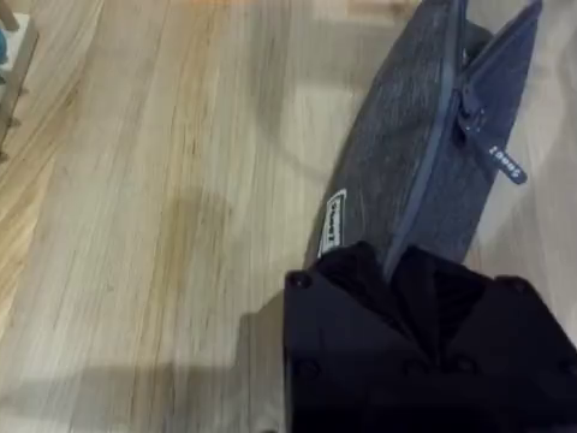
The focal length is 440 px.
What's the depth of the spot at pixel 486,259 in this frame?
roughly 28.7 cm
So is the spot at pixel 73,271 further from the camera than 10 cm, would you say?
yes
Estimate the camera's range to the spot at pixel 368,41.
roughly 34.0 cm
